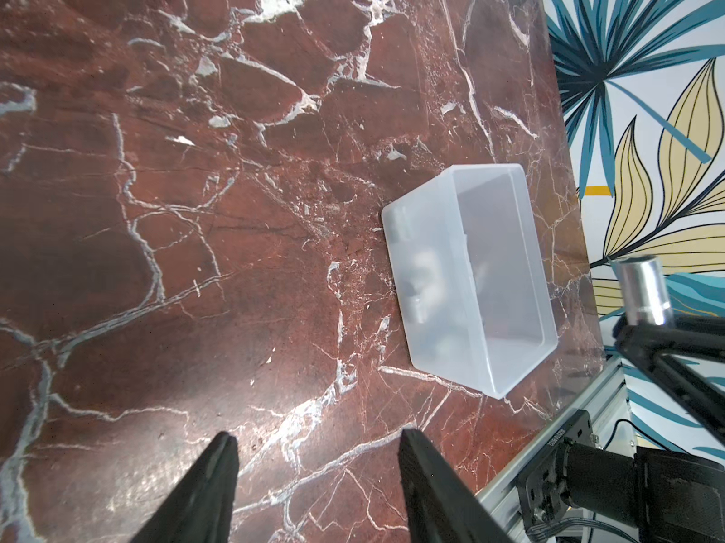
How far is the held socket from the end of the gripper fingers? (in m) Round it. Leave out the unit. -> 0.18
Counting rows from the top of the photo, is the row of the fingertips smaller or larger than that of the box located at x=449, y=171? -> larger
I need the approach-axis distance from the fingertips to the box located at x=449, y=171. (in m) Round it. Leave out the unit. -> 0.14
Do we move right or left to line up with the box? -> right
